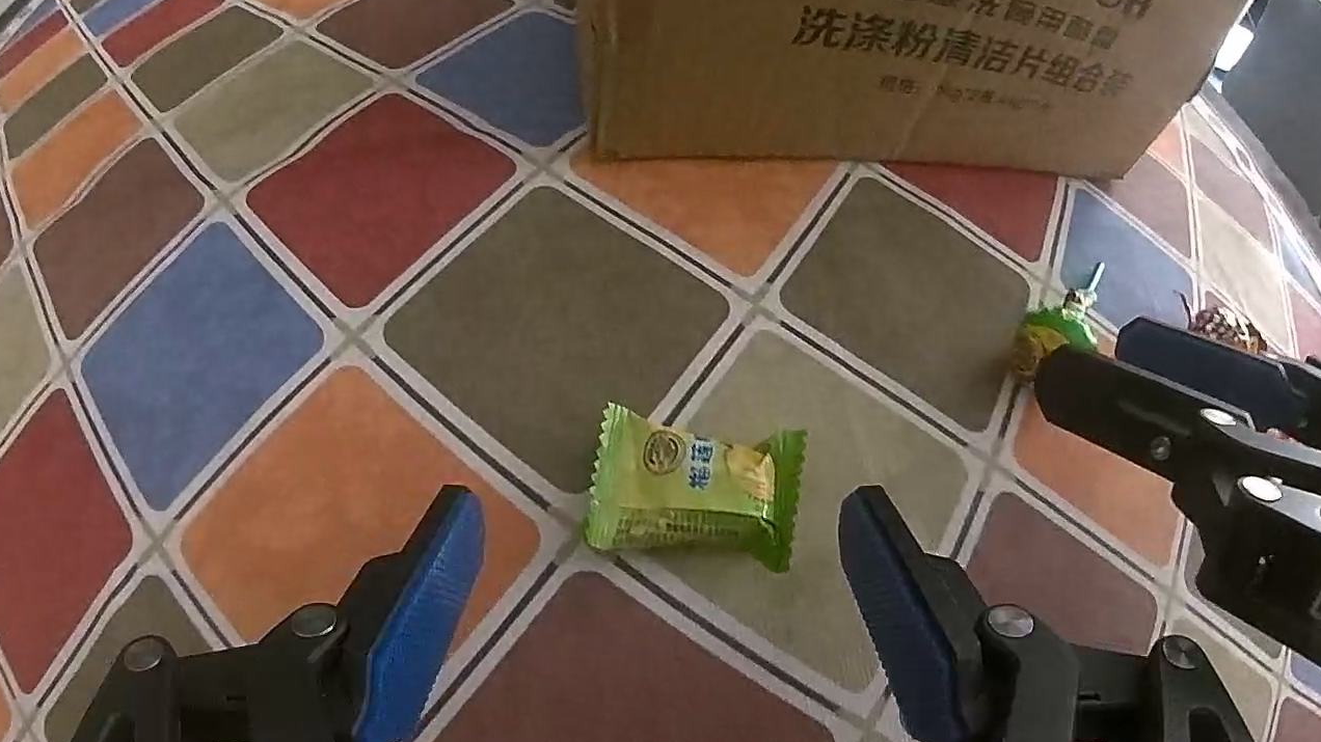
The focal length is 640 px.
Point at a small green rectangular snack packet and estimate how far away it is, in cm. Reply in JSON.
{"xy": [666, 489], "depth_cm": 12.5}
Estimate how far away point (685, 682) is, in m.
0.12
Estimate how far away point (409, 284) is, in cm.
15.9
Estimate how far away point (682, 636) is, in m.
0.12
